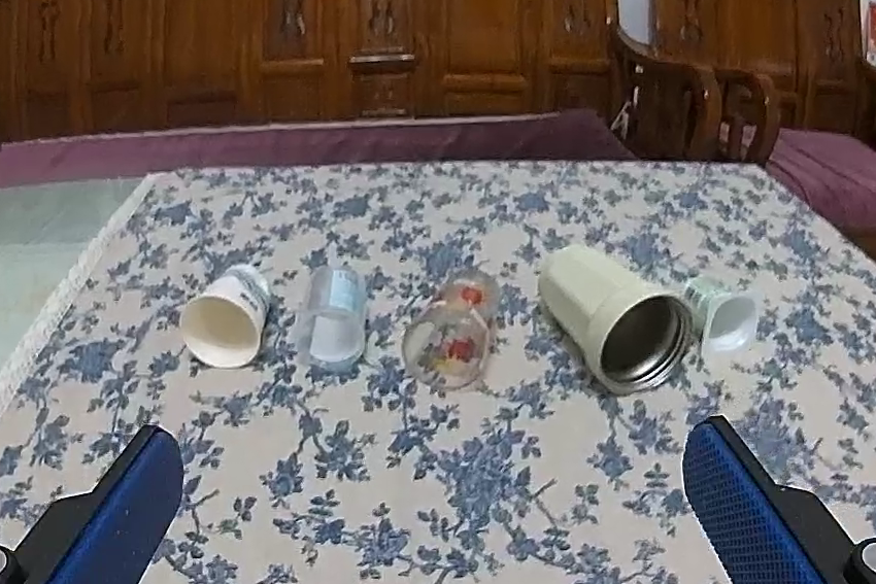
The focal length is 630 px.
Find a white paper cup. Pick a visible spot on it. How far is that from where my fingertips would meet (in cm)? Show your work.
Where the fingertips would meet: at (433, 415), depth ≈ 13.1 cm
White paper cup: at (228, 318), depth ≈ 50.2 cm
Ahead = object depth − fingertip depth = 50.2 − 13.1 = 37.1 cm
Right of the fingertips ≈ -17.0 cm
Down from the fingertips ≈ 2.1 cm
Distance = √(ahead² + right² + down²) = √(37.1² + (-17.0)² + 2.1²) = 40.9 cm
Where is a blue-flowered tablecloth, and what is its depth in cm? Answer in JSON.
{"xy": [436, 508], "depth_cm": 39.0}
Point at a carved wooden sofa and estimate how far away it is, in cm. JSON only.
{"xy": [352, 45], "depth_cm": 149.4}
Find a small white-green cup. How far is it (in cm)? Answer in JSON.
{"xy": [723, 309], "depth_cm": 51.8}
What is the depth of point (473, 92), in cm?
152.8
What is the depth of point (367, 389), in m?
0.496
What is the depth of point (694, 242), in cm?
72.7
